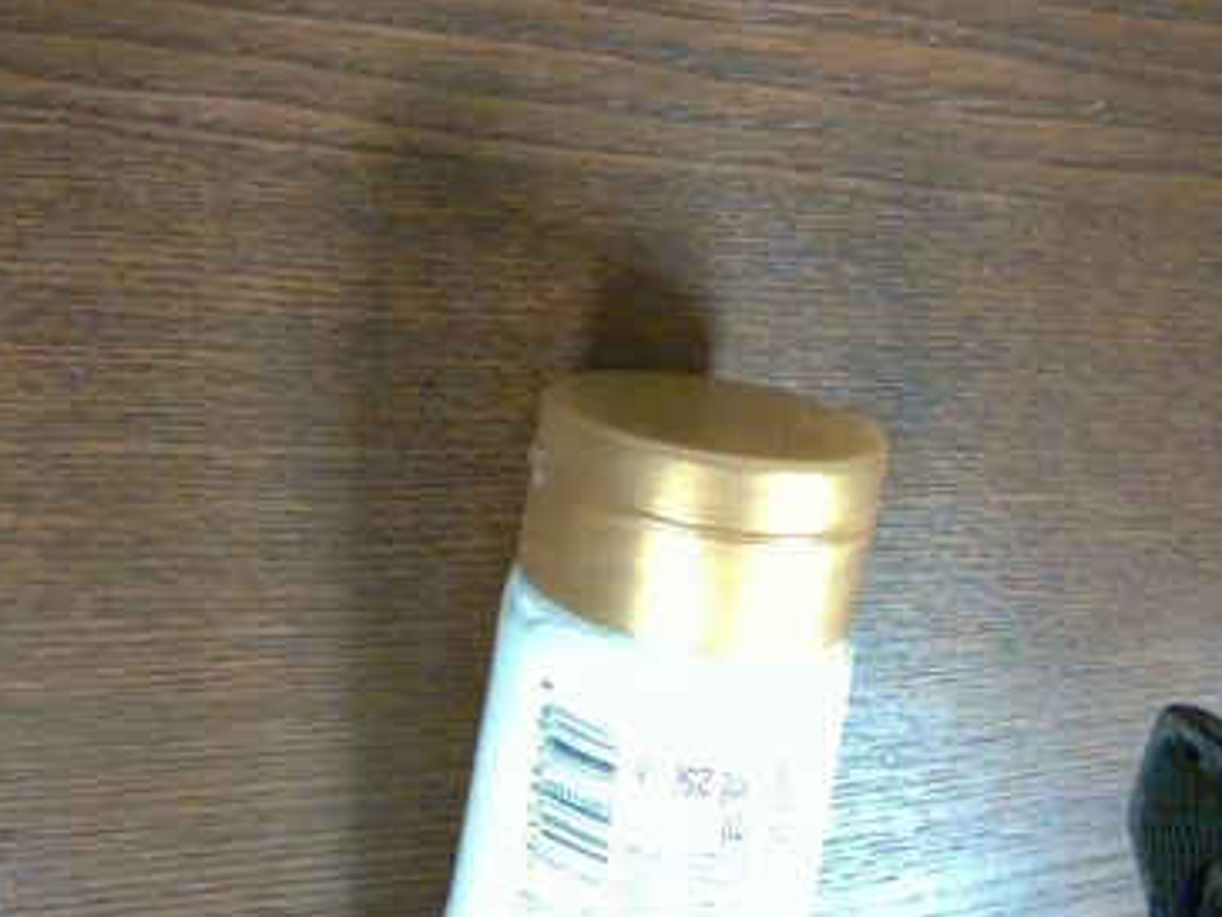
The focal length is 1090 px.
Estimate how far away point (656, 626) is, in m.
0.137
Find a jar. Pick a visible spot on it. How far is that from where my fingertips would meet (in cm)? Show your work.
Where the fingertips would meet: pixel (520, 797), depth: about 9.5 cm
Jar: pixel (666, 710), depth: about 13.9 cm
Forward = object depth - fingertip depth = 13.9 - 9.5 = 4.4 cm
Right of the fingertips: about 1.8 cm
Down from the fingertips: about 0.4 cm
Distance = sqrt(forward^2 + right^2 + down^2) = sqrt(4.4^2 + 1.8^2 + 0.4^2) = 4.8 cm
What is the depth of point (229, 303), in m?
0.158
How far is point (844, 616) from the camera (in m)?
0.144
